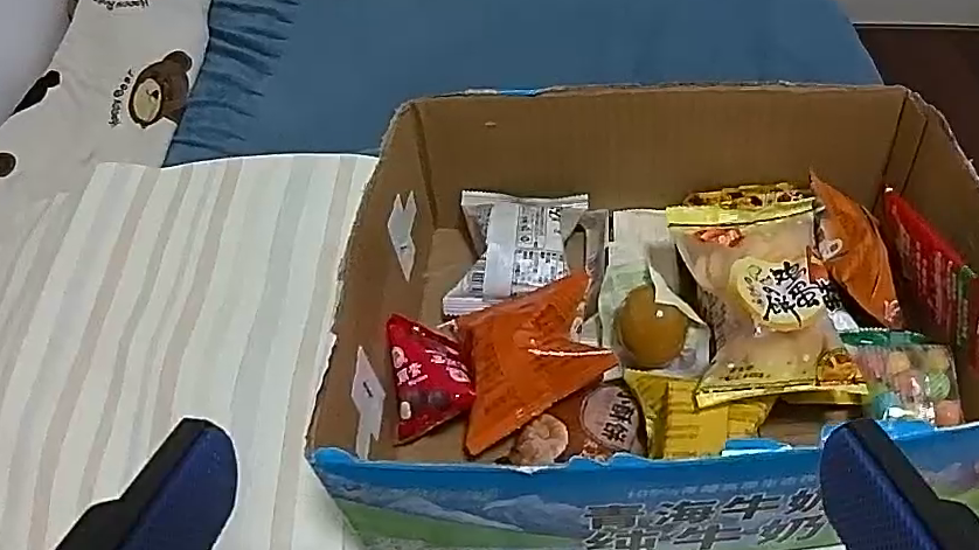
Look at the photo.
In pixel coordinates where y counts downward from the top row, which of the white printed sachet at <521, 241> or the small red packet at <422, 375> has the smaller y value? The white printed sachet.
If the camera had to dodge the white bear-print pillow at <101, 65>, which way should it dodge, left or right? Right.
